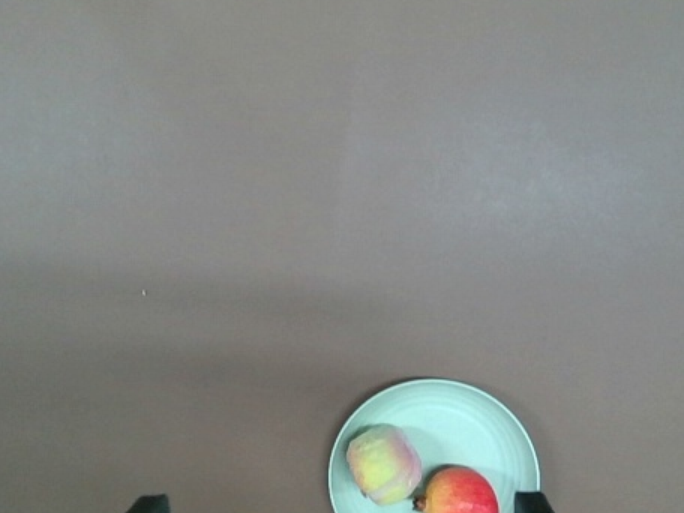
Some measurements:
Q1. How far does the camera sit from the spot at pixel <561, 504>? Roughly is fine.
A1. The z-distance from the camera to the spot at pixel <561, 504> is 0.60 m.

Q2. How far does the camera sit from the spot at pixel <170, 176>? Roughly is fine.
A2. The z-distance from the camera to the spot at pixel <170, 176> is 0.64 m.

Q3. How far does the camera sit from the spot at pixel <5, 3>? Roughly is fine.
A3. The z-distance from the camera to the spot at pixel <5, 3> is 0.66 m.

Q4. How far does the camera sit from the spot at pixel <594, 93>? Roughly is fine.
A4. The z-distance from the camera to the spot at pixel <594, 93> is 0.57 m.

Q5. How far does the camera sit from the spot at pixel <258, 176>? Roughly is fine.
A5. The z-distance from the camera to the spot at pixel <258, 176> is 0.63 m.

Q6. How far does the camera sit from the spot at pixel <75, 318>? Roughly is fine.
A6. The z-distance from the camera to the spot at pixel <75, 318> is 0.67 m.

